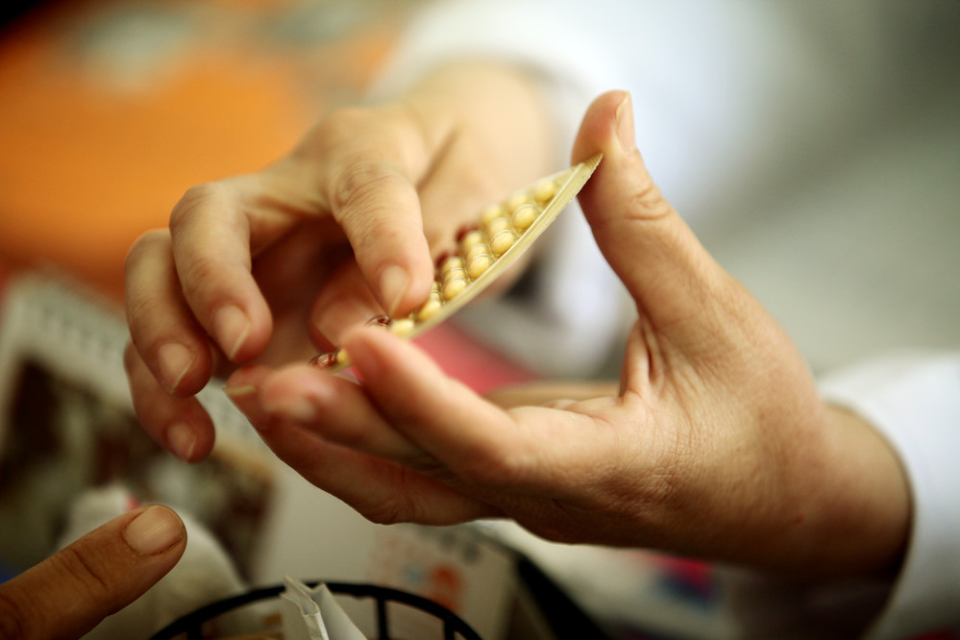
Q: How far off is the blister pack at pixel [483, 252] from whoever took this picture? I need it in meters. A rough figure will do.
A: 0.18 m.
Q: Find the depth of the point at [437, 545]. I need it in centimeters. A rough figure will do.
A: 23 cm.
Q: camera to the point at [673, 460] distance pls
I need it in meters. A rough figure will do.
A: 0.17 m.
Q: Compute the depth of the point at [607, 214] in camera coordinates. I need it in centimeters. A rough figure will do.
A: 18 cm.
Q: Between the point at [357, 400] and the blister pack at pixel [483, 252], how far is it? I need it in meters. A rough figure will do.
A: 0.06 m.
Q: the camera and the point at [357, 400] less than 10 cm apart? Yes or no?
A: No.
